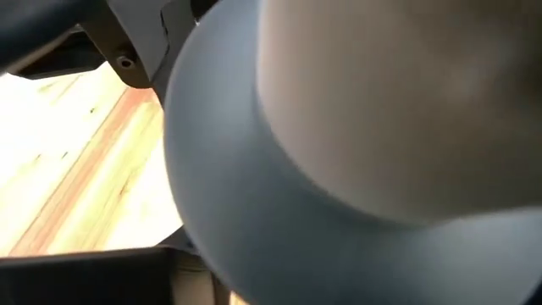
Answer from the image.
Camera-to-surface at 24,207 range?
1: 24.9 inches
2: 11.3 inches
2: 11.3 inches

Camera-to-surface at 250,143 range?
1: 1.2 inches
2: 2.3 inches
2: 2.3 inches

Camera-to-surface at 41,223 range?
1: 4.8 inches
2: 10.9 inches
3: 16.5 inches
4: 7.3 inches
2: 10.9 inches

